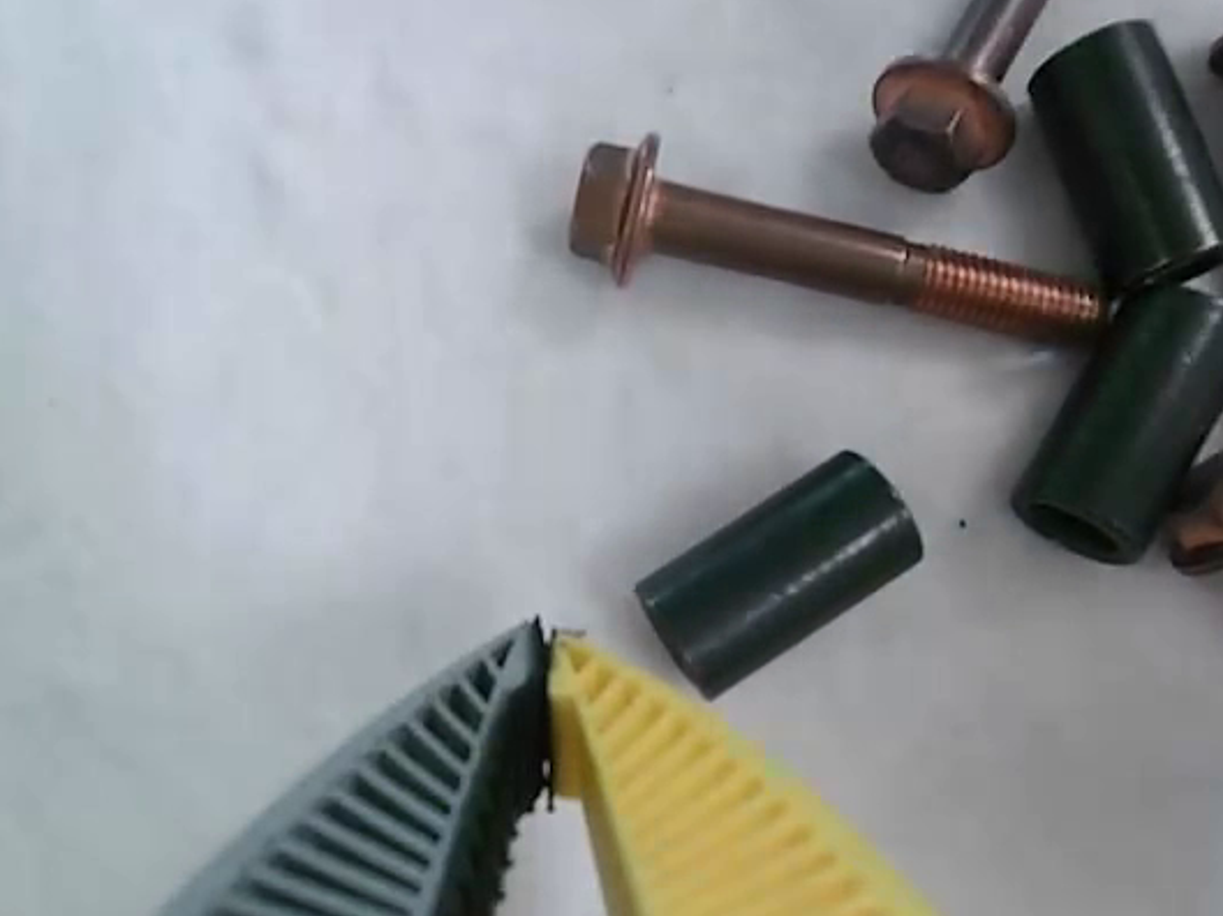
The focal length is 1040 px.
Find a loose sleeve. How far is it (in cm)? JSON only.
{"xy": [777, 570], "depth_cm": 13.5}
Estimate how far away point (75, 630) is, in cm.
15.0
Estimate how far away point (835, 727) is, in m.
0.140
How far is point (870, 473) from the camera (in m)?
0.140
